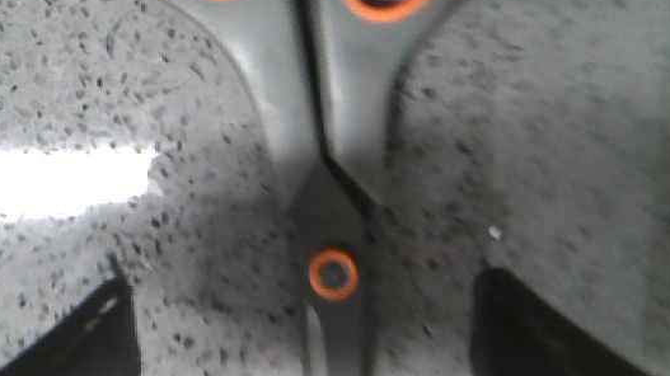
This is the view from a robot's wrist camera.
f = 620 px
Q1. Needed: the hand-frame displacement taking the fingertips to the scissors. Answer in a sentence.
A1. Relative to the gripper's fingertips, the scissors are positioned 0.3 cm right, 4.4 cm up and 3.1 cm forward.

